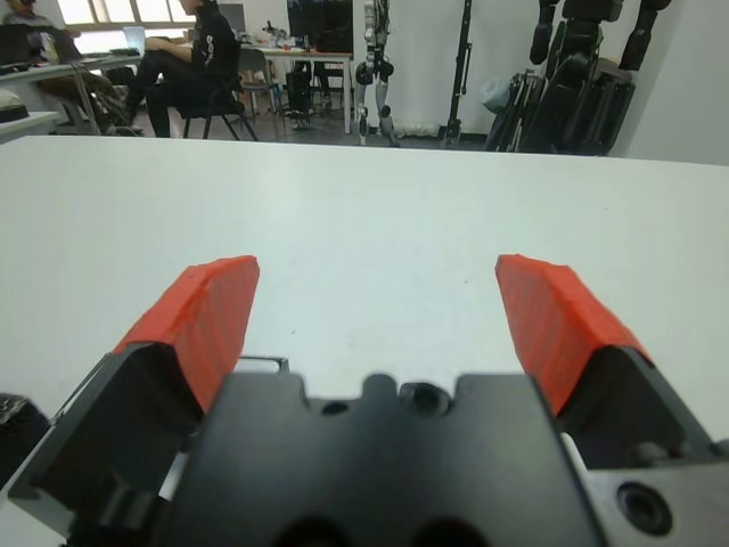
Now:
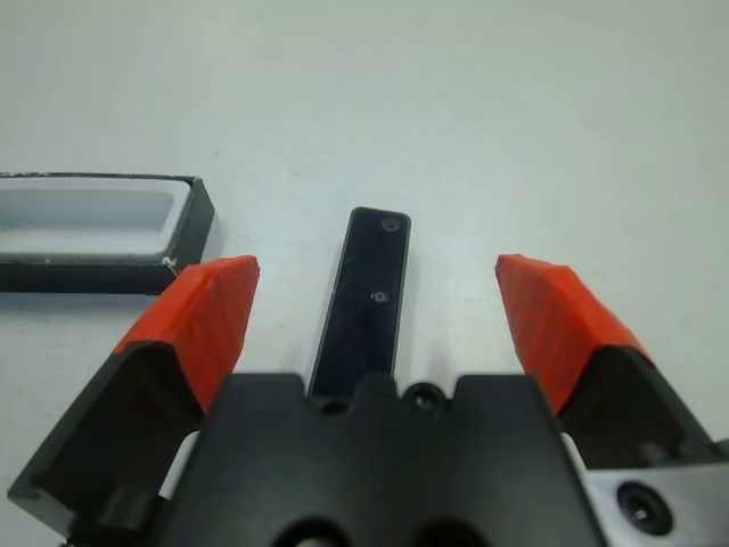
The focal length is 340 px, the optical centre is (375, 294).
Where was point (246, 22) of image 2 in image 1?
[318, 229]
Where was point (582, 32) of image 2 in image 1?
[577, 227]
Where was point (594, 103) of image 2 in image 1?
[594, 285]
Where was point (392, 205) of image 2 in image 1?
[430, 374]
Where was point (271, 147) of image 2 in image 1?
[334, 324]
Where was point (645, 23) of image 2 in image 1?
[631, 214]
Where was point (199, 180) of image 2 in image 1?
[286, 359]
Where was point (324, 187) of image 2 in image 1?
[374, 358]
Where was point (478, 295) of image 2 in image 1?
hidden
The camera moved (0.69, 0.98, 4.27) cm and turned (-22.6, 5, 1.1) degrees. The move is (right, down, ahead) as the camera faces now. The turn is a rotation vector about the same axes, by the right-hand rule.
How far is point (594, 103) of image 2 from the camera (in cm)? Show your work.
Same point in image 1: (594, 285)
Lens distortion: small
With the camera's turn undone = (594, 285) rotated by (22.6, -5, -1.1) degrees = (570, 142)
Parallax in y = 142 − 103 = 39 px
Pixels from centre = 142 − 294 = -152 px
Depth = (focal length × move down − pixels from centre × move ahead) / parallax = (340 × 0.98 − (-152) × 4.27) / 39 = (333.2 − (-649.04)) / 39 = 982.24 / 39 = 25.2 cm
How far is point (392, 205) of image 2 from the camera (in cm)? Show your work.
Same point in image 1: (430, 374)
Lens distortion: small
With the camera's turn undone = (430, 374) rotated by (22.6, -5, -1.1) degrees = (399, 237)
Parallax in y = 237 − 205 = 32 px
Pixels from centre = 237 − 294 = -57 px
Depth = (focal length × move down − pixels from centre × move ahead) / parallax = (340 × 0.98 − (-57) × 4.27) / 32 = (333.2 − (-243.39)) / 32 = 576.59 / 32 = 18.0 cm
